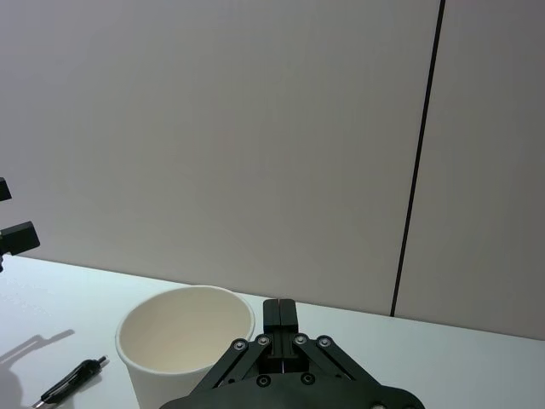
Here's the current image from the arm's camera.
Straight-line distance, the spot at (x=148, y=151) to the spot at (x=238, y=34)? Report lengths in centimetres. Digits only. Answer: 17.7
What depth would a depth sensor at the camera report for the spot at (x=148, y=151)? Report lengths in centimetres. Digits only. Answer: 41.7
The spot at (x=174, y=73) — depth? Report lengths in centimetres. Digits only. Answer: 37.5
